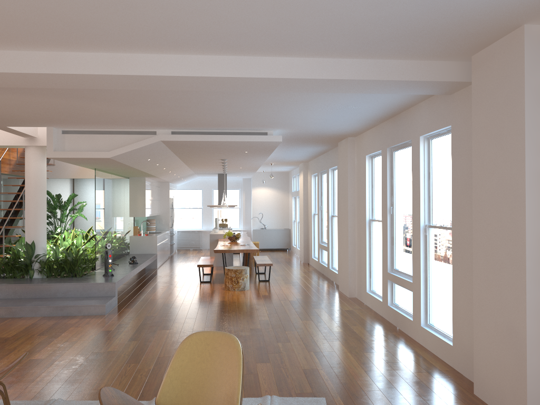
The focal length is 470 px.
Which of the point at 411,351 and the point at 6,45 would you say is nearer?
the point at 6,45

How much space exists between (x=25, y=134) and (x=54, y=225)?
4.12 metres

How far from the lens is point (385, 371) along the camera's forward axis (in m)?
4.40

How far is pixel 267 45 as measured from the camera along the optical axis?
11.8 ft

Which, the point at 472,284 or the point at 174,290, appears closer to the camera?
the point at 472,284

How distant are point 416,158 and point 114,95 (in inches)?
133

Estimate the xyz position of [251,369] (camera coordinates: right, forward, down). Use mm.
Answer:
(-174, 4471, 1596)

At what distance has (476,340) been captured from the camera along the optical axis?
12.5 ft

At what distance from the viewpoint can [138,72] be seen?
378 centimetres

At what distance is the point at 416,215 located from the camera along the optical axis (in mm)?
5339

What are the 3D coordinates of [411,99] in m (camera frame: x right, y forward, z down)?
(1.53, 5.08, -1.12)

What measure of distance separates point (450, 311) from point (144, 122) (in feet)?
14.7

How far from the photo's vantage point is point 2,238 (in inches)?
346

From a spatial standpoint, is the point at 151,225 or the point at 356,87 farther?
the point at 151,225

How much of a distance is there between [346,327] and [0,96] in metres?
4.76

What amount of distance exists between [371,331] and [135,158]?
4.60m

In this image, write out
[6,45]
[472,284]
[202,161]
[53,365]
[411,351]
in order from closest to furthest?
[6,45] → [472,284] → [53,365] → [411,351] → [202,161]

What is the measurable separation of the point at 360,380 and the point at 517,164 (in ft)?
7.41

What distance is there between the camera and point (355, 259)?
790cm

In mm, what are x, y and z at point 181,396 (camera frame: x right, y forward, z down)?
(-547, 2897, 1204)

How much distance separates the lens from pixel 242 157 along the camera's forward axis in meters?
9.38

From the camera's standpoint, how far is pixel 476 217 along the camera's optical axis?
3.81m

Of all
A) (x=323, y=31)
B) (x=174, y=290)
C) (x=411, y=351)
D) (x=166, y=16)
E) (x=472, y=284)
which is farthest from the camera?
(x=174, y=290)
